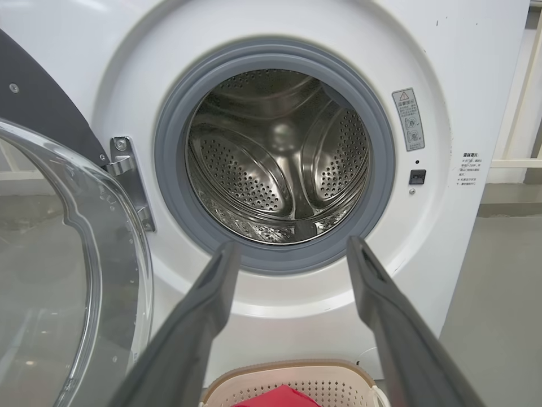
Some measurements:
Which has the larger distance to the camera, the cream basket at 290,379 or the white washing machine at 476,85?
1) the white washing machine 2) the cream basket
2) the cream basket
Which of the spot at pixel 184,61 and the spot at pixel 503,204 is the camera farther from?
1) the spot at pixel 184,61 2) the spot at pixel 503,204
2) the spot at pixel 503,204
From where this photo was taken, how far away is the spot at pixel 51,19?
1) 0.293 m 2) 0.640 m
1) 0.293 m
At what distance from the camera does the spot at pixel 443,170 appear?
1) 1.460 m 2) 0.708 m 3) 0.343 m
3) 0.343 m
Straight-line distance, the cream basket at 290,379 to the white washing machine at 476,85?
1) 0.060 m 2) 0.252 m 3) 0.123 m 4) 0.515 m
4) 0.515 m
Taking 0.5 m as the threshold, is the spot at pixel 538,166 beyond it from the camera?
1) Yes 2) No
1) Yes
